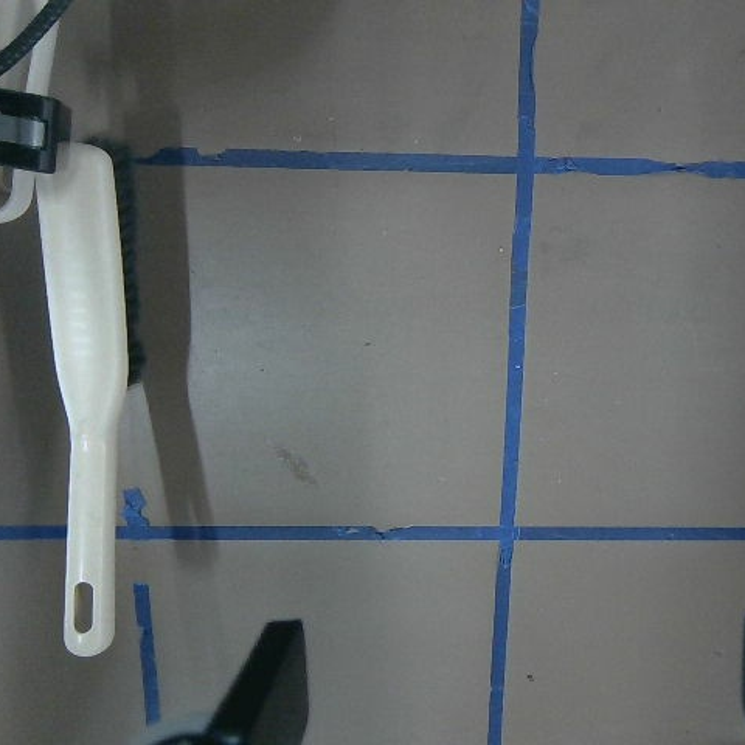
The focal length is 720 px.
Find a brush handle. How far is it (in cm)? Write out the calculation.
Position in the image: (78, 202)
Endpoints: (75, 144), (105, 648)
Size in pixels = √((105 - 75)² + (648 - 144)²) = 505 px
Physical size ≈ 26.6 cm
Distance = focal length × physical size / size in pixels = 720 × 26.6 / 505 = 37.9 cm
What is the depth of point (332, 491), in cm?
47.4
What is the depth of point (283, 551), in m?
0.484
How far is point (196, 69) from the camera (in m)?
0.404
